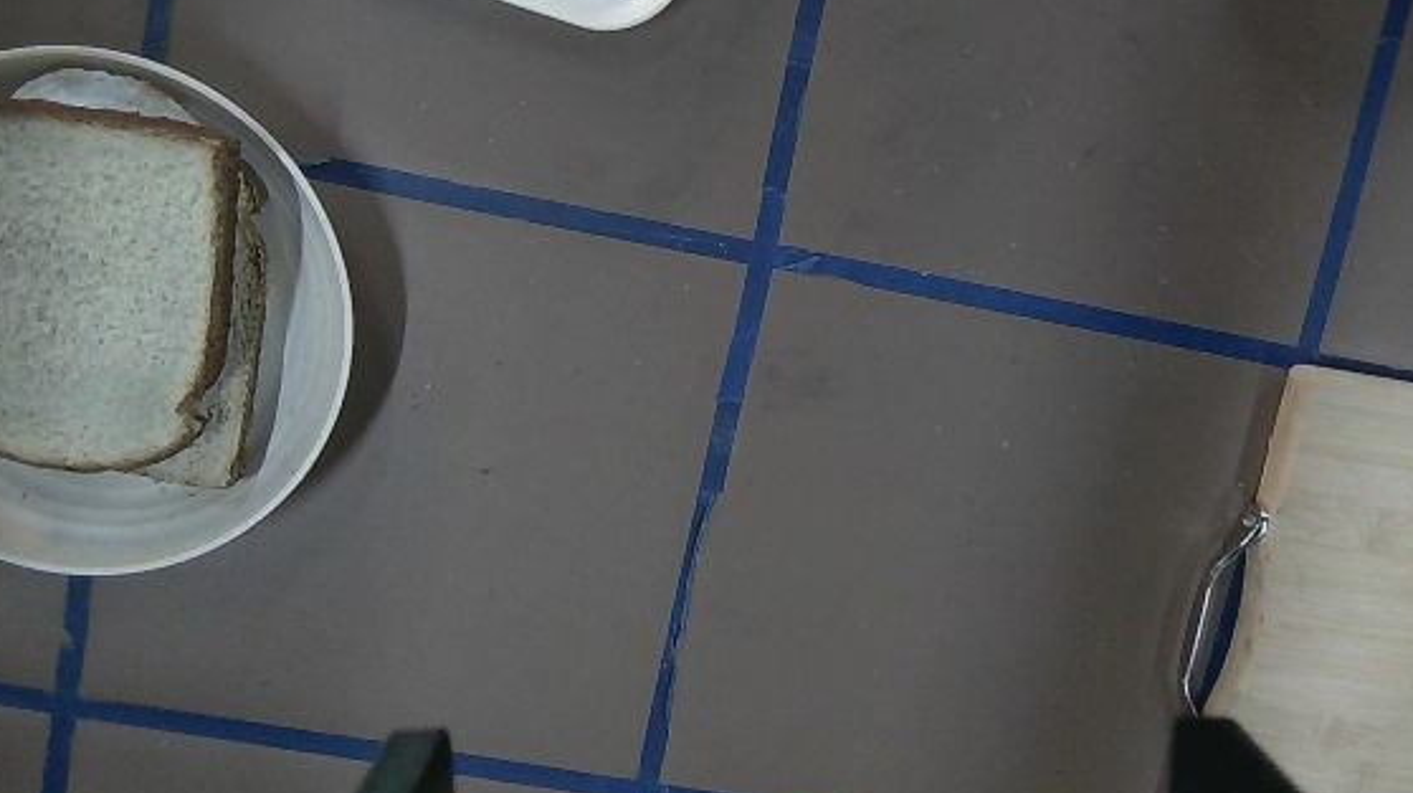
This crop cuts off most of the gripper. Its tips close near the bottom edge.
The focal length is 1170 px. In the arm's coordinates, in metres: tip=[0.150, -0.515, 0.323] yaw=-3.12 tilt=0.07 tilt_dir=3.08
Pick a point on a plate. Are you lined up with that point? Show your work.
Plate: pixel (49, 520)
Going straight down, the gripper lands at: (696, 387)
Gap right in the picture ≈ -0.260 m
Gap up in the picture ≈ -0.045 m
Picture right, in the arm's axes = (cos(yaw), sin(yaw)) = (cos(-3.12), sin(-3.12)) = (-1.000, -0.022)
Picture up, in the arm's axes = (-sin(yaw), cos(yaw)) = (0.022, -1.000)
Move = gap right * picture right + gap up * picture up = -0.260 * (-1.000, -0.022) + (-0.045) * (0.022, -1.000) = (0.259, 0.051) m
New position = tip + move = (0.150, -0.515) + (0.259, 0.051) = (0.409, -0.464) m
Length of the move = sqrt(0.259^2 + 0.051^2) = 0.264 m
Lined up (within 0.02 m)? 0.264 >= 0.02, so no
